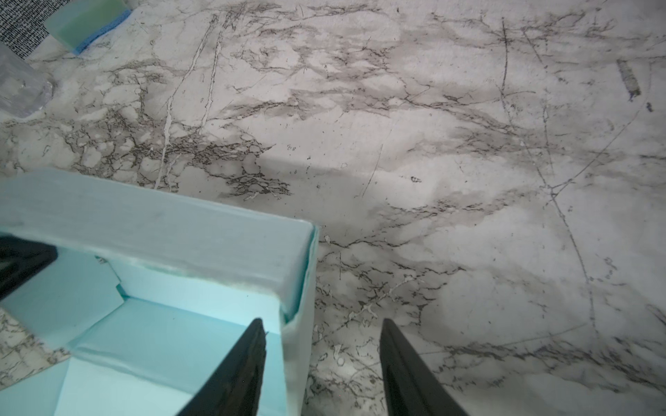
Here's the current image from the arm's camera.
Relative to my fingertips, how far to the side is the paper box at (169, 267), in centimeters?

Left 5 cm

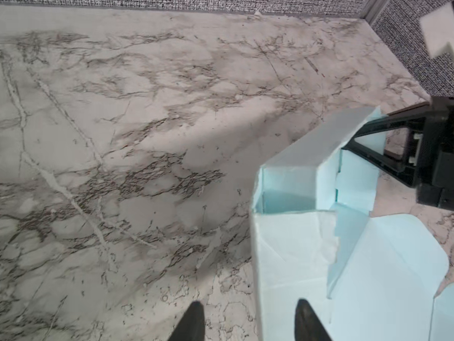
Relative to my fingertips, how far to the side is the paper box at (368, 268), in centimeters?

Right 12 cm

